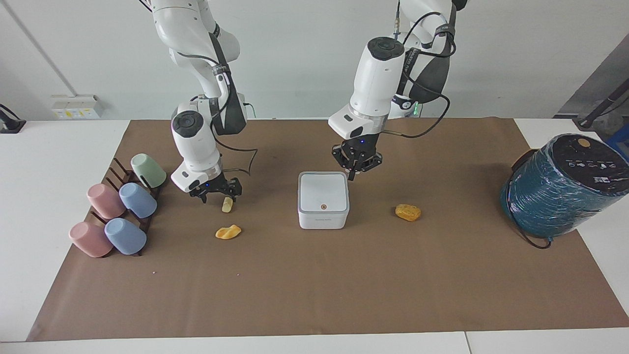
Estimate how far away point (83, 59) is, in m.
1.663
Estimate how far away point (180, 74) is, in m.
1.768
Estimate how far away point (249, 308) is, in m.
0.816
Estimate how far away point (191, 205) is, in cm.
99.9
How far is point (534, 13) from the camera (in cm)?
156.7
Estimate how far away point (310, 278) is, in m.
0.864
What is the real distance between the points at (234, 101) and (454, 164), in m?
0.813
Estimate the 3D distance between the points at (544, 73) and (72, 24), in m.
2.668
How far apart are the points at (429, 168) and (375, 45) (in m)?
0.665
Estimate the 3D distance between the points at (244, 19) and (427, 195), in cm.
124.1
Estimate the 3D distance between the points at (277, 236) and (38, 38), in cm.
168.9
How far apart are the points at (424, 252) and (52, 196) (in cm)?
122.4
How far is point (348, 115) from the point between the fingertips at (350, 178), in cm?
21.9
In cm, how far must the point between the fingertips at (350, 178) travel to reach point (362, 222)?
22.6
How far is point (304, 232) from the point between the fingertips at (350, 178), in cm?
25.3
